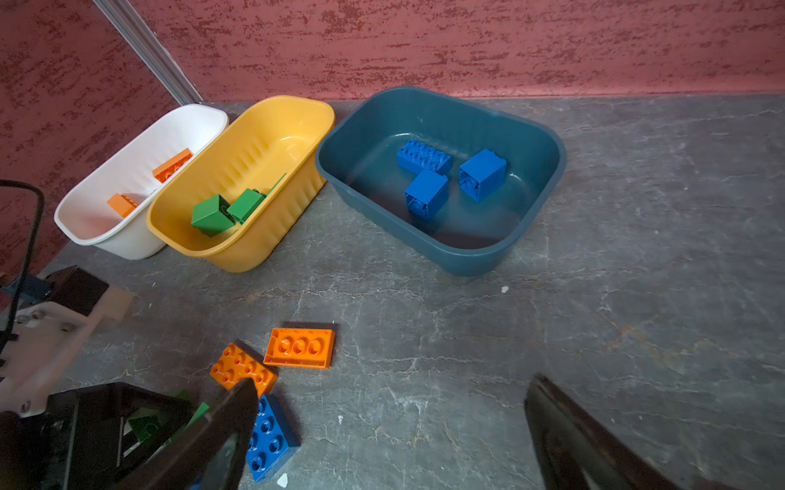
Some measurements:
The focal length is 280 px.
**Question:** What horizontal direction, left or right, takes the orange brick seen at column 298, row 348 to the blue brick seen at column 426, row 191 in this picture?
**Answer:** right

**Question:** in the picture, is the orange brick seen at column 298, row 348 down or up relative to the blue lego seen at column 481, row 176?
**Answer:** down

**Question:** In terms of width, is the blue brick seen at column 426, row 191 smaller than 8 cm? (Y/N)
**Answer:** Y

